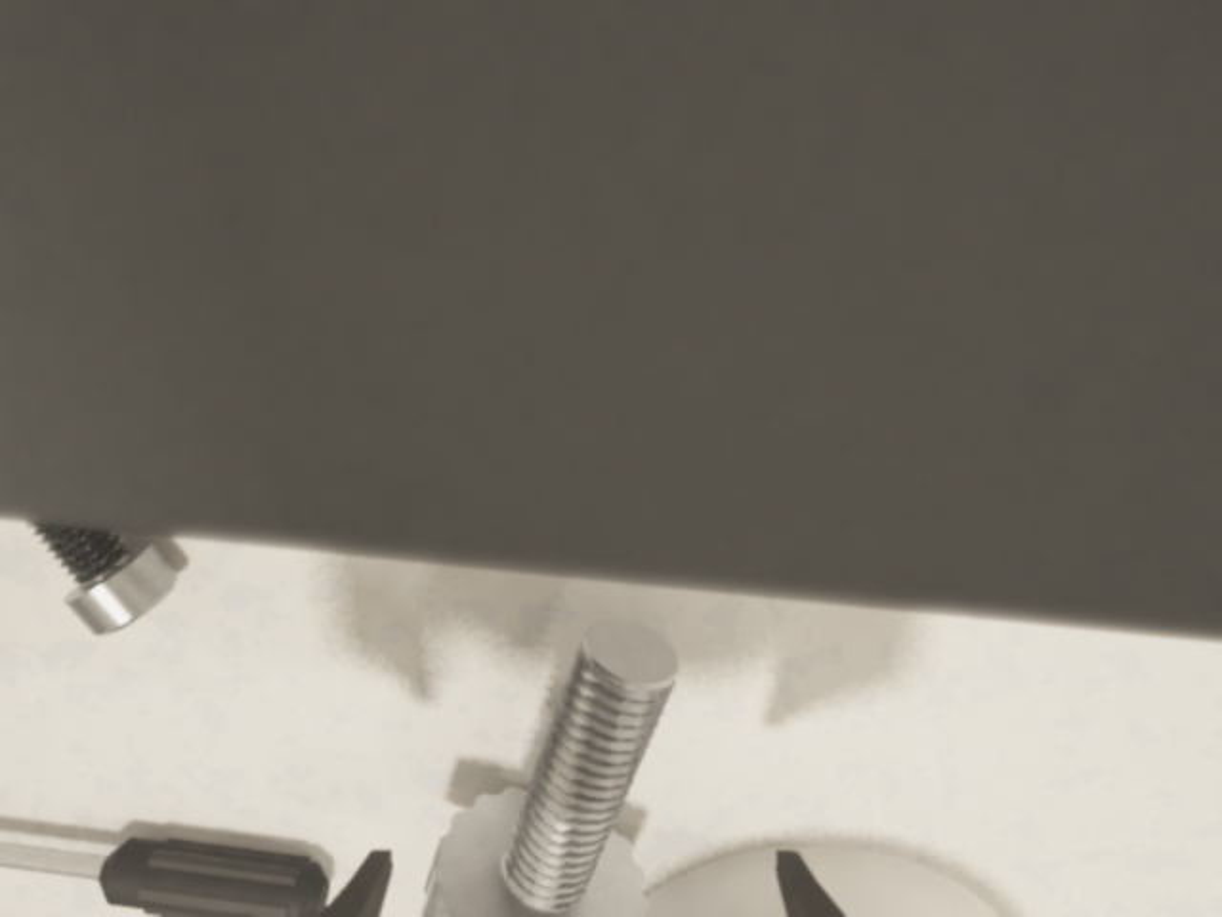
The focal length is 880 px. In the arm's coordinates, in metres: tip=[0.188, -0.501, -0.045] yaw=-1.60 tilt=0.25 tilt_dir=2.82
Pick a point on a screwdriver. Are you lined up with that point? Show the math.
Screwdriver: pixel (188, 877)
Where the gripper would land: (589, 817)
Offset right in the picture ≈ -0.079 m
Offset up in the picture ≈ -0.036 m
Picture right, in the arm's axes = (cos(yaw), sin(yaw)) = (cos(-1.60), sin(-1.60)) = (-0.029, -1.000)
Picture up, in the arm's axes = (-sin(yaw), cos(yaw)) = (1.000, -0.029)
Move = offset right × picture right + offset up × picture up = -0.079 × (-0.029, -1.000) + (-0.036) × (1.000, -0.029) = (-0.034, 0.080) m
Target = tip + move = (0.188, -0.501) + (-0.034, 0.080) = (0.154, -0.421) m
Distance to move = √((-0.034)² + 0.080²) = 0.087 m
Lined up (within 0.02 m)? 0.087 ≥ 0.02, so no
